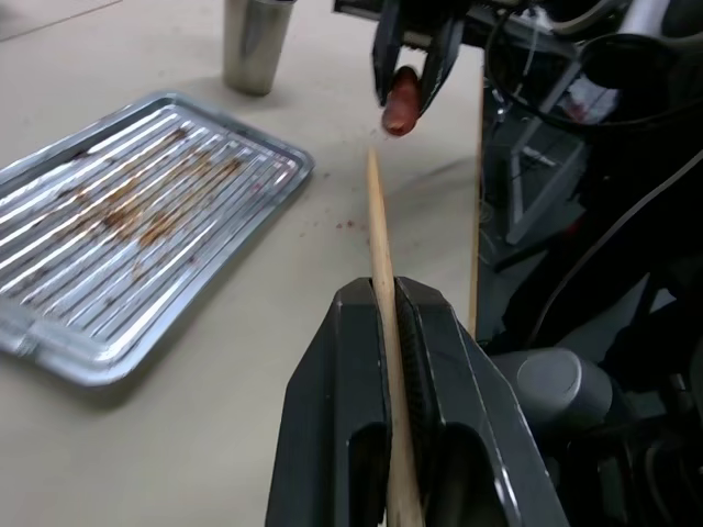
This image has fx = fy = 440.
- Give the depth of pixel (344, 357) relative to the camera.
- about 7 centimetres
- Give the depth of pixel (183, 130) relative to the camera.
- about 33 centimetres
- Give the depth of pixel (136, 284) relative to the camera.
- about 22 centimetres
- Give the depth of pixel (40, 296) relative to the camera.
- about 20 centimetres
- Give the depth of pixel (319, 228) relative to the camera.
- about 29 centimetres
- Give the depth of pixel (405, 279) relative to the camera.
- about 9 centimetres
